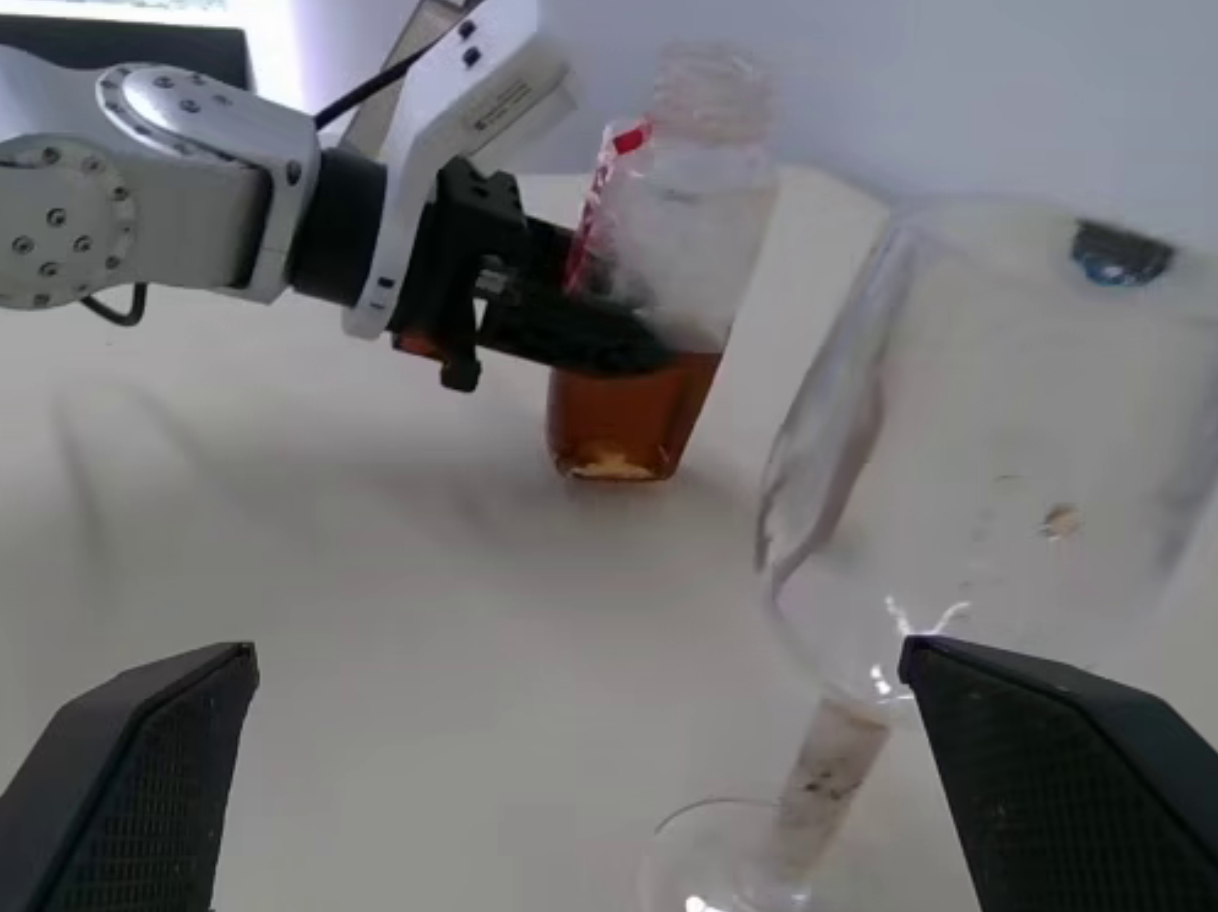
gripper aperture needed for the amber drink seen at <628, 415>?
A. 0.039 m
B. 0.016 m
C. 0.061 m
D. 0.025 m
C
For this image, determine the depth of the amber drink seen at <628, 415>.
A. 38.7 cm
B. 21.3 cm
A
